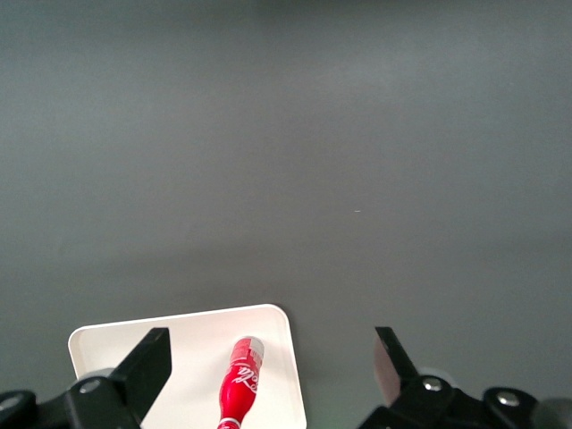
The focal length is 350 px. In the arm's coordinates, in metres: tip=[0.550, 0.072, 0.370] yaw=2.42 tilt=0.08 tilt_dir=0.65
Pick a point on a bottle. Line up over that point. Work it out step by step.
Bottle: pixel (239, 386)
Where the gripper would land: (288, 199)
Error right in the image ≈ -0.067 m
Error up in the image ≈ -0.231 m
Image right, in the arm's axes = (cos(yaw), sin(yaw)) = (cos(2.42), sin(2.42)) = (-0.751, 0.661)
Image up, in the arm's axes = (-sin(yaw), cos(yaw)) = (-0.661, -0.751)
Move = error right × image right + error up × image up = -0.067 × (-0.751, 0.661) + (-0.231) × (-0.661, -0.751) = (0.203, 0.129) m
New position = tip + move = (0.550, 0.072) + (0.203, 0.129) = (0.753, 0.201) m
Distance to move = √(0.203² + 0.129²) = 0.241 m
Lined up already (within 0.02 m)? 0.241 ≥ 0.02, so no
